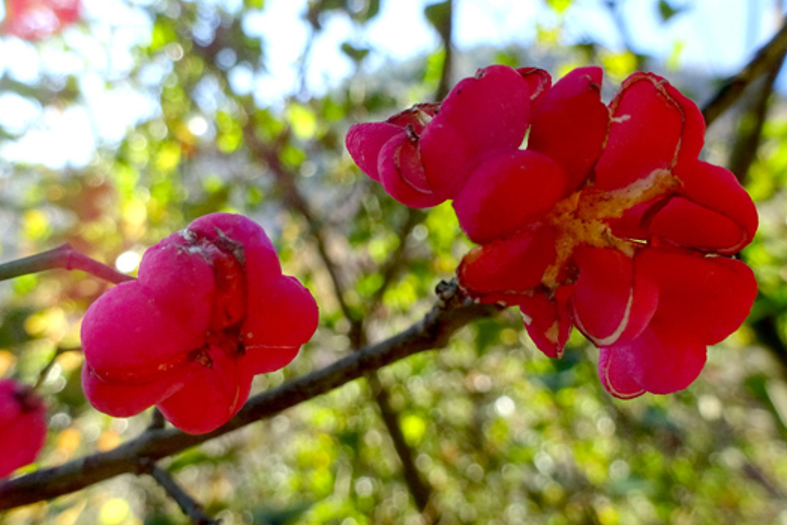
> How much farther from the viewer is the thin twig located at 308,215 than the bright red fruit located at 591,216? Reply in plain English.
0.066 m.
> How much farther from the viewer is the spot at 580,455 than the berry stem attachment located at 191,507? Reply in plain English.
0.108 m.
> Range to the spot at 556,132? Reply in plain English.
Roughly 0.043 m from the viewpoint.
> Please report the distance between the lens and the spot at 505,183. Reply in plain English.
Approximately 0.041 m.
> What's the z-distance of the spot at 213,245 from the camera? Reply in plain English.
The camera is 0.047 m from the spot at 213,245.
